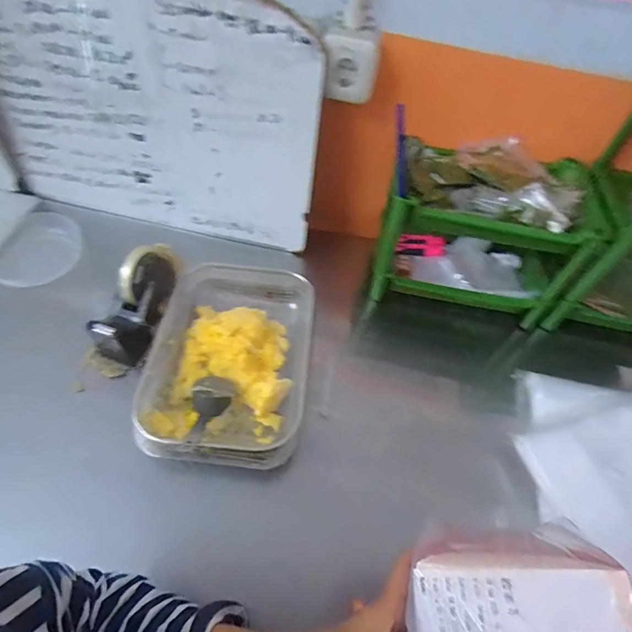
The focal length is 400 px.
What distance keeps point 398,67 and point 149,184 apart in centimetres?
45.6

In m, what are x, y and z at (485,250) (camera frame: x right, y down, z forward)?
(0.325, -0.125, 0.758)

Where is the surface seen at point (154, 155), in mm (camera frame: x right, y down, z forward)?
(-274, -273, 675)

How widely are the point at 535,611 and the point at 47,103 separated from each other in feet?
3.07

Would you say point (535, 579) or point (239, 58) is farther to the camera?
point (239, 58)

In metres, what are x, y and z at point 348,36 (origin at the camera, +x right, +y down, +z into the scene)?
(0.044, -0.379, 0.537)

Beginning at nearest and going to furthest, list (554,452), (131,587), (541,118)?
(131,587) < (554,452) < (541,118)

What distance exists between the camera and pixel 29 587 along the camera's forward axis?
10.91 inches

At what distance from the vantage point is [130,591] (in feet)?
1.11

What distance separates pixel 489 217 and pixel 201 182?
0.47m

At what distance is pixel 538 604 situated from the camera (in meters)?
0.21

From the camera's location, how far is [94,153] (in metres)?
0.72

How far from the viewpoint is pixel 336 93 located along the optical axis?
567 millimetres

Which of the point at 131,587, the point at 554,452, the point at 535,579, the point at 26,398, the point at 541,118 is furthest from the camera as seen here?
the point at 26,398

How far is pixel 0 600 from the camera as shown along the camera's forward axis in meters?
0.26

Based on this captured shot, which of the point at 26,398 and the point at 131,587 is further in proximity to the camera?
the point at 26,398

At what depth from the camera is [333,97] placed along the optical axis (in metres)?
0.57

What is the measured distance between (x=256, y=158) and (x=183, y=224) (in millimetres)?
200

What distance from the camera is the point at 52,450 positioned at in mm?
811

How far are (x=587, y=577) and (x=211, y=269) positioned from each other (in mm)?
571

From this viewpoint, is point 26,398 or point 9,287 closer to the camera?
point 9,287

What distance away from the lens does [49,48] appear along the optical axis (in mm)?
639

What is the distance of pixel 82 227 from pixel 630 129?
92.7 centimetres
